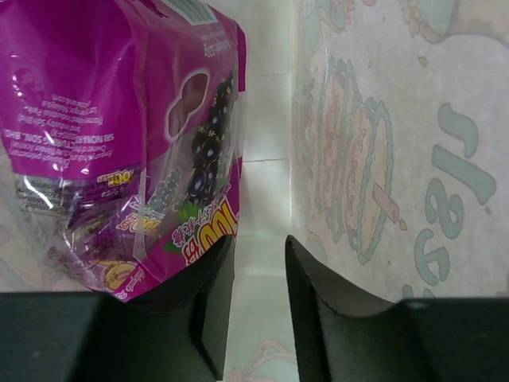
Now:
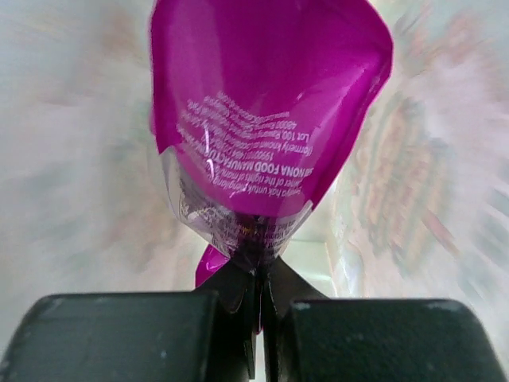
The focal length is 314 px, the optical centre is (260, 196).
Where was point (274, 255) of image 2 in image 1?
on the gripper
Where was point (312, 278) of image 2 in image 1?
[281, 276]
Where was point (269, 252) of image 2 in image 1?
on the gripper
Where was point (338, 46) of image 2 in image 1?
moved
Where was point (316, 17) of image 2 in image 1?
moved
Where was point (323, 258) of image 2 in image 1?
hidden
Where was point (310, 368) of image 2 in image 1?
on the gripper
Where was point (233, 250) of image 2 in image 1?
on the gripper
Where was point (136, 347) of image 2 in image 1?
on the gripper
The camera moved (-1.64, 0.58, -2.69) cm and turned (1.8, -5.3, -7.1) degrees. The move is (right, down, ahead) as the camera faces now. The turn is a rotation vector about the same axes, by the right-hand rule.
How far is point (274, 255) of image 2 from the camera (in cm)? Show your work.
Match in image 1: it moves with the camera, so can't triangulate
Estimated depth ≈ 10.7 cm
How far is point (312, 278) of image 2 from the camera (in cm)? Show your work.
Match in image 1: (281, 276)
Lens distortion: small
Without the rotation = (281, 276) rotated by (-1.8, 5.3, 7.1) degrees = (300, 291)
Shift in y = 291 − 278 = 13 px
Pixels from centre = 291 − 196 = 95 px
Depth = (focal length × move down − pixels from centre × move ahead) ÷ shift = (314 × 0.58 − 95 × (-2.69)) ÷ 13 = (182.12 − (-255.55)) ÷ 13 = 437.67 ÷ 13 = 33.7 cm
